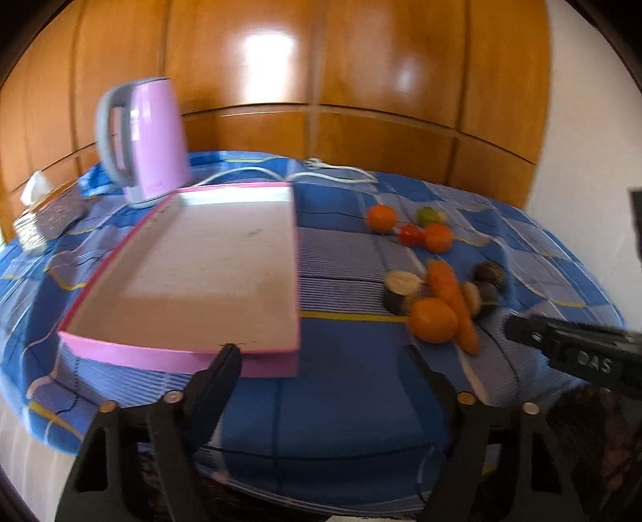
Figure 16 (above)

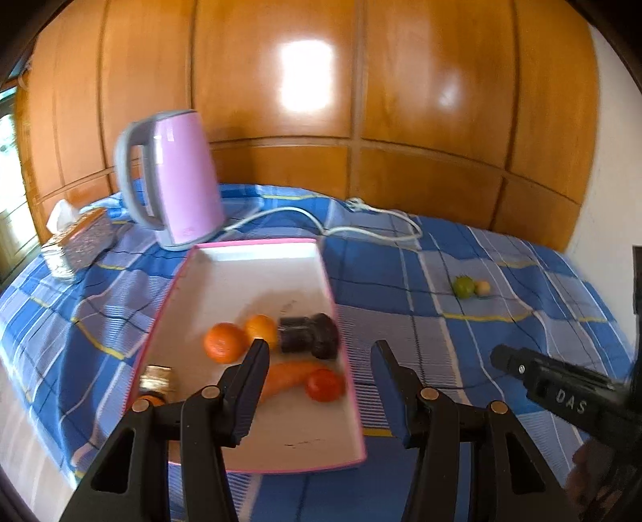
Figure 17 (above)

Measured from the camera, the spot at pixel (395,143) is 45.6 centimetres away.
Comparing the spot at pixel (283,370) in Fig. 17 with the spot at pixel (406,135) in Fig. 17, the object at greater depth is the spot at pixel (406,135) in Fig. 17.
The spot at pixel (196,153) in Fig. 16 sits 49.4 centimetres from the camera.
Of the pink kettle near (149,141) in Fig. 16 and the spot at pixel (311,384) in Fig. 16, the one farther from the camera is the pink kettle near (149,141) in Fig. 16.
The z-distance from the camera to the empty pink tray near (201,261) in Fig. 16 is 23.1 centimetres.
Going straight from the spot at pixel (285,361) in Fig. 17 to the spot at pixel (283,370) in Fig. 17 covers 3.0 centimetres.
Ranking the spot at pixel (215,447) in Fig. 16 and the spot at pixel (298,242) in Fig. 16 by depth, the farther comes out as the spot at pixel (298,242) in Fig. 16.
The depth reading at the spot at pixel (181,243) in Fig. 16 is 25.6 centimetres.
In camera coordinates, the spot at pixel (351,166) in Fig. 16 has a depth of 56.8 centimetres.
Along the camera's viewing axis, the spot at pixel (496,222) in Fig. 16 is 38.8 centimetres out.
